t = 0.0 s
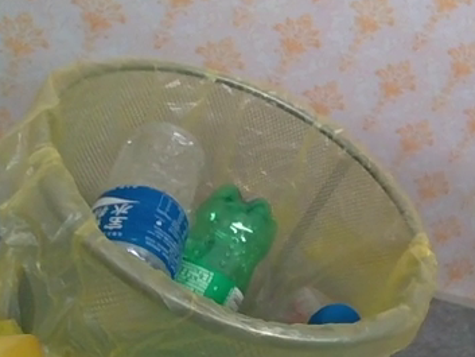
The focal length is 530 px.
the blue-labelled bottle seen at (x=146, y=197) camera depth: 34 cm
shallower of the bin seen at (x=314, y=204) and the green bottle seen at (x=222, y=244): The green bottle
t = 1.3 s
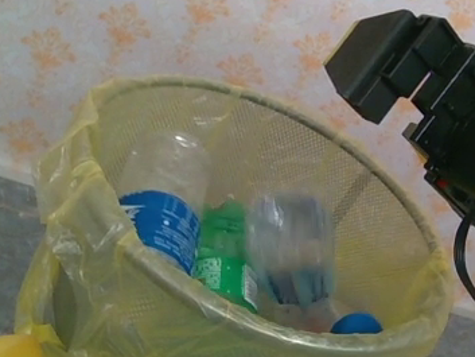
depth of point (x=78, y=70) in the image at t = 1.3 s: 64 cm
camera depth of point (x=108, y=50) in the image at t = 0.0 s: 62 cm
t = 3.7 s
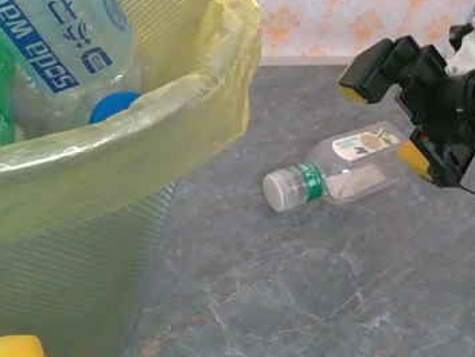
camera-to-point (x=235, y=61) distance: 21 cm
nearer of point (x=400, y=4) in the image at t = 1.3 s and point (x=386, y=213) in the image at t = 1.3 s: Point (x=386, y=213) in the image at t = 1.3 s
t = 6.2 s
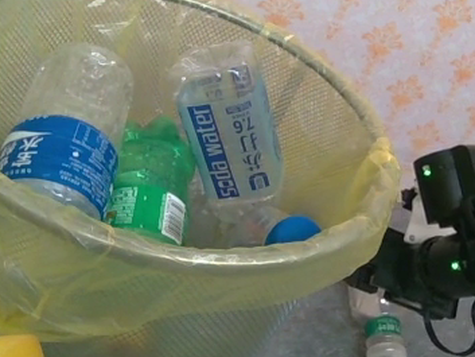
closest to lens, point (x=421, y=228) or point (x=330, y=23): Point (x=421, y=228)
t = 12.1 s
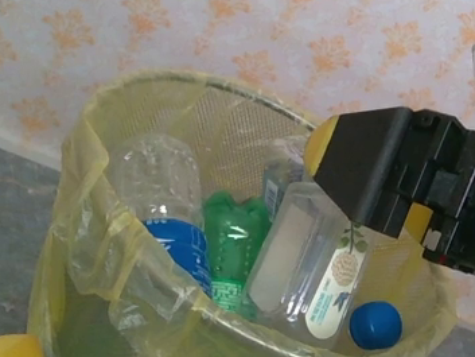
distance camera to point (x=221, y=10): 62 cm
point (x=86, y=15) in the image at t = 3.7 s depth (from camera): 28 cm
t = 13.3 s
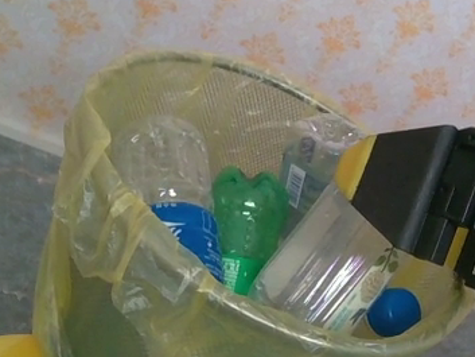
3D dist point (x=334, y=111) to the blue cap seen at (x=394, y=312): 21 cm
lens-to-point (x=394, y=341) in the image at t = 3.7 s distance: 47 cm
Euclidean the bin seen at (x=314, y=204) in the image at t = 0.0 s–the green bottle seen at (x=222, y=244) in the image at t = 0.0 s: 12 cm
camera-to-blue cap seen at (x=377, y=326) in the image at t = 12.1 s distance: 33 cm
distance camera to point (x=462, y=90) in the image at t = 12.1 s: 68 cm
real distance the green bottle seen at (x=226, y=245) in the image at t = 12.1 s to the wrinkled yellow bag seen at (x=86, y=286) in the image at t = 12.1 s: 15 cm
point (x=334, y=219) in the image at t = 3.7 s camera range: 55 cm
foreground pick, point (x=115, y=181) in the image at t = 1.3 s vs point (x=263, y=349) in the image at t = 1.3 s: Point (x=263, y=349) in the image at t = 1.3 s
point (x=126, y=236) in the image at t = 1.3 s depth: 26 cm
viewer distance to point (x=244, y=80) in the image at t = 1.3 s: 65 cm
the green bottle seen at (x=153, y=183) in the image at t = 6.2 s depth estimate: 34 cm
